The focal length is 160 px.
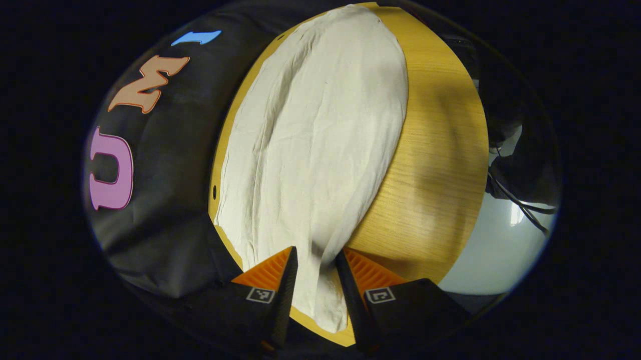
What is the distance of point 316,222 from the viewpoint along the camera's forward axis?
0.507ft

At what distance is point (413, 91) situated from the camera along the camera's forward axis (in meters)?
0.096

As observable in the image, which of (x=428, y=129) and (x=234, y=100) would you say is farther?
(x=234, y=100)

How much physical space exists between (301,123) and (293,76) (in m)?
0.123

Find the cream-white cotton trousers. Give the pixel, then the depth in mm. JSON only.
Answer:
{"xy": [316, 144], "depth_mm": 165}

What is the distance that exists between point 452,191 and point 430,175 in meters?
0.021

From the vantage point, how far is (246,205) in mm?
257

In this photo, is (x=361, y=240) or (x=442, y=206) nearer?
(x=442, y=206)

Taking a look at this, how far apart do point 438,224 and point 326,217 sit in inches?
3.84

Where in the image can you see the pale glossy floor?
[501, 245]

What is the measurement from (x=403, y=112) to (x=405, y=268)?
13.9cm

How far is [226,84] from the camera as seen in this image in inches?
18.81

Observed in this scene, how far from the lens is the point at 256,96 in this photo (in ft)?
1.009

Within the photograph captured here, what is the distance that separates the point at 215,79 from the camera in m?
0.424

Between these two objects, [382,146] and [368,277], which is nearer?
[368,277]

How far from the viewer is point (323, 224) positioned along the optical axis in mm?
148

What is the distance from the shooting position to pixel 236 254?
12.78 inches

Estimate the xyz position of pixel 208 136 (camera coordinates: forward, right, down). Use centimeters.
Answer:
(50.8, -45.1, -21.4)

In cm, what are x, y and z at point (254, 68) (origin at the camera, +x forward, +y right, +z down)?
(45.4, -27.2, -53.5)
